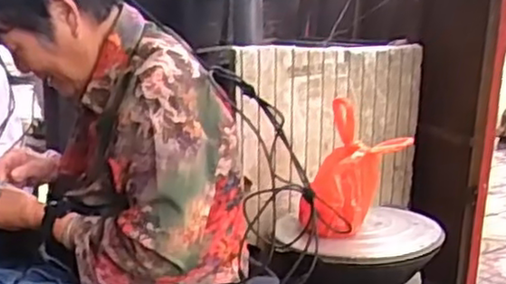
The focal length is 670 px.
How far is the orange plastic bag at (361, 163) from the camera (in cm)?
141.3
